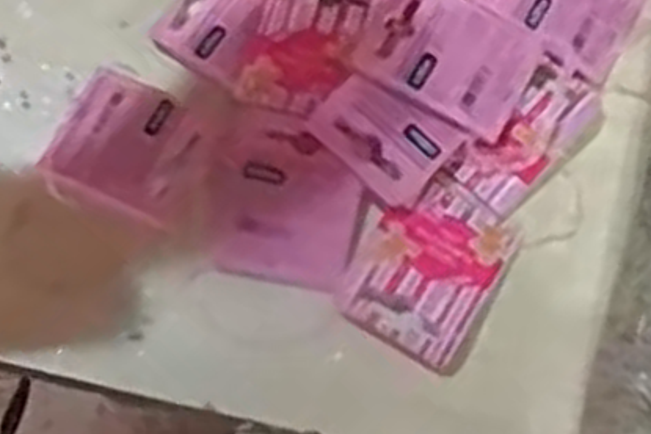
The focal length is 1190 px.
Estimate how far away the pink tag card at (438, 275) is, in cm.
40.8
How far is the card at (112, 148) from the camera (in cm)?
41.8
